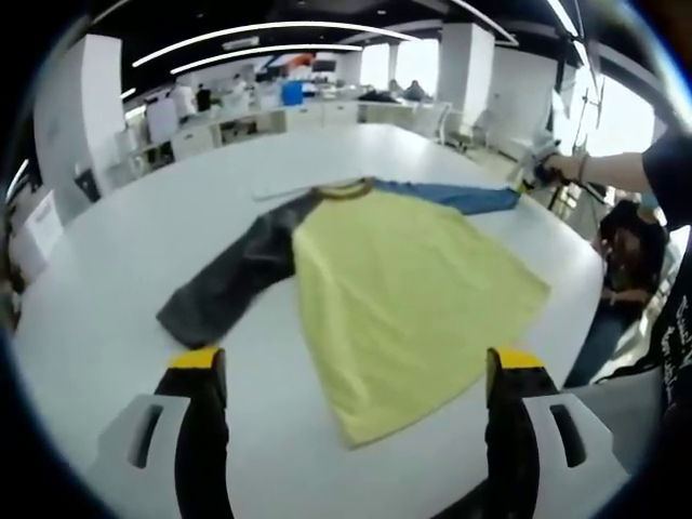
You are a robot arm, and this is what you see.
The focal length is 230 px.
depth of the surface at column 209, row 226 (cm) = 37
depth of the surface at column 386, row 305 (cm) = 27
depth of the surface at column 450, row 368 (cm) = 21
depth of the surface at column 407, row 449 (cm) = 15
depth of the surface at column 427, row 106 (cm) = 207
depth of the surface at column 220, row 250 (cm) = 33
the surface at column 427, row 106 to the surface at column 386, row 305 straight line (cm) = 260
